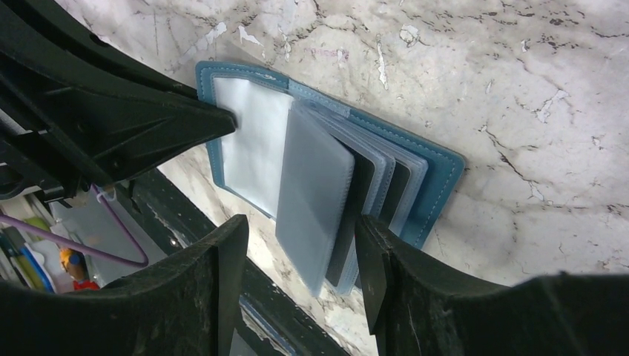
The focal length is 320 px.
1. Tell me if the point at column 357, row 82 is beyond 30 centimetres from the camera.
no
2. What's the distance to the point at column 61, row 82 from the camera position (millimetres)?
140 millimetres
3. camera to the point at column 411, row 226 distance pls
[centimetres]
15.5 centimetres
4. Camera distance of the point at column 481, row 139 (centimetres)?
13.0 centimetres
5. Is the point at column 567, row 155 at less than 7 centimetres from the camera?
no
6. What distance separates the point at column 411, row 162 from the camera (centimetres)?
13.5 centimetres
